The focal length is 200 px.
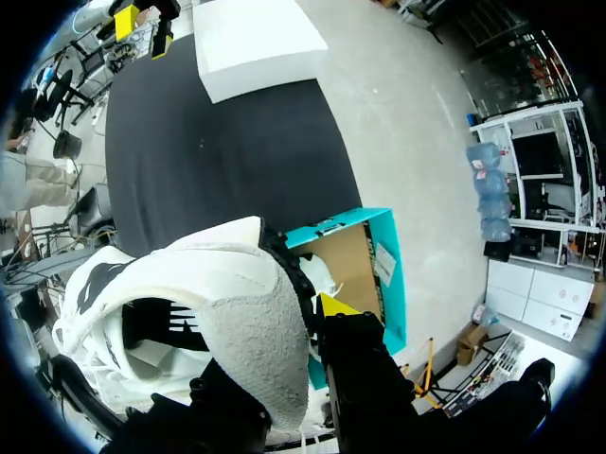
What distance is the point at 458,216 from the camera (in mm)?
1615

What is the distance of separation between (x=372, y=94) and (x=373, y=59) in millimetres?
487

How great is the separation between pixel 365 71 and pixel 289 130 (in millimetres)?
1506

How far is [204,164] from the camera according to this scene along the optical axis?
0.446 m

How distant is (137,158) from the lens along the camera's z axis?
0.399 metres

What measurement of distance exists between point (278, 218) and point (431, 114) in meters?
1.980

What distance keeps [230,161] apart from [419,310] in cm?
198.5

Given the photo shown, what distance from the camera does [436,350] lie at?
1.725 m

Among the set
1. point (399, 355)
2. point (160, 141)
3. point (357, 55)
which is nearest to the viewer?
point (160, 141)

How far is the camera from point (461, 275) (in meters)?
1.694

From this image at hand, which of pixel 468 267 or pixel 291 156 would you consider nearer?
pixel 291 156

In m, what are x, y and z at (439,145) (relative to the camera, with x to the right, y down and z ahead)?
(1.316, -0.760, 1.521)

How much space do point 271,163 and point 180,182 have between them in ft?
0.798

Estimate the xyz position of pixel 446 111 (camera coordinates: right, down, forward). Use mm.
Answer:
(1569, -1241, 1543)

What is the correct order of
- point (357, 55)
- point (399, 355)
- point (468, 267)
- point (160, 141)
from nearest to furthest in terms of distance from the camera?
1. point (160, 141)
2. point (357, 55)
3. point (399, 355)
4. point (468, 267)

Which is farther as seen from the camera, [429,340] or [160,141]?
[429,340]

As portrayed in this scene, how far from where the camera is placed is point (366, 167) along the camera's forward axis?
4.499 ft

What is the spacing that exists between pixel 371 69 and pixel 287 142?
1598 millimetres

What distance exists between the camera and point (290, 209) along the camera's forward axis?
499 mm

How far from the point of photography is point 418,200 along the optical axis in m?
1.484

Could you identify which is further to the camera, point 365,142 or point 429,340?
point 429,340

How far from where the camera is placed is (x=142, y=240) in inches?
16.51

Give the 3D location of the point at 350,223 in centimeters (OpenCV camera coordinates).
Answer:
(8.5, 0.1, 36.4)
